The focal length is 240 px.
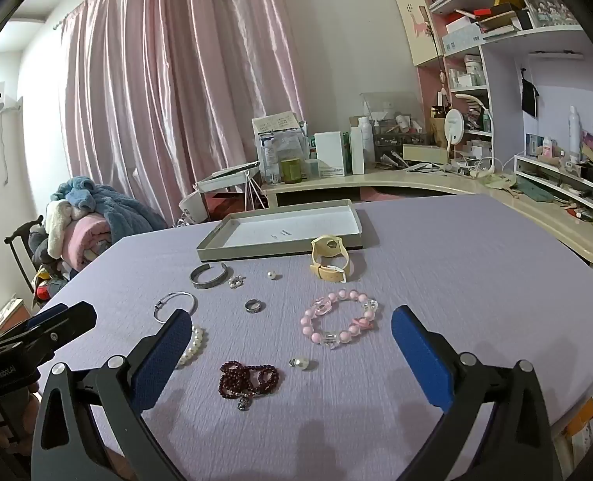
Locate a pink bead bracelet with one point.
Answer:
(340, 322)

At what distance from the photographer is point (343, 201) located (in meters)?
0.542

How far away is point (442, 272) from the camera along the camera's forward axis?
0.954ft

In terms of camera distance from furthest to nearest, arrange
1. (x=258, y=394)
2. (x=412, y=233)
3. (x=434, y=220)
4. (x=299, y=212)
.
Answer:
(x=299, y=212)
(x=434, y=220)
(x=412, y=233)
(x=258, y=394)

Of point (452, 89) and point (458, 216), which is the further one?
point (452, 89)

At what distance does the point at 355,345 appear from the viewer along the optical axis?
0.218 meters

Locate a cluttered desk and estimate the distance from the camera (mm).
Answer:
[409,178], 824 mm

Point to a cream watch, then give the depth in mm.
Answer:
(329, 258), 376 mm

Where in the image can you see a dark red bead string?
(250,379)

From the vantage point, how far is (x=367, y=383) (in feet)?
0.577

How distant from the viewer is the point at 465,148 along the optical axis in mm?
865

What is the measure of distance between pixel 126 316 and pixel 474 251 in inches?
22.39

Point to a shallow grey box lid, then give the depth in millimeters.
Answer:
(281, 230), 504 millimeters

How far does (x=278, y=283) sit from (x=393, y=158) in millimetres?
936

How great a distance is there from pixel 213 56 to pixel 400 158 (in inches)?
41.57

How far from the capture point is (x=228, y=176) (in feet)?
2.778

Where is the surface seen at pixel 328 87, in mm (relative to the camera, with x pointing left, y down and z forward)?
(-170, -799, 1074)

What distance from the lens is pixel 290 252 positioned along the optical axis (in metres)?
0.402

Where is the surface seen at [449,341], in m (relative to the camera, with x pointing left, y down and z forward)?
(-0.154, 0.101, 0.192)

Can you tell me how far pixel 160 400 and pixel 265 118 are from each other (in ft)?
3.525

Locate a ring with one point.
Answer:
(253, 305)

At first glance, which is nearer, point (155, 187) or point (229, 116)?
point (229, 116)

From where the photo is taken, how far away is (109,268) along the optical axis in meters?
0.474
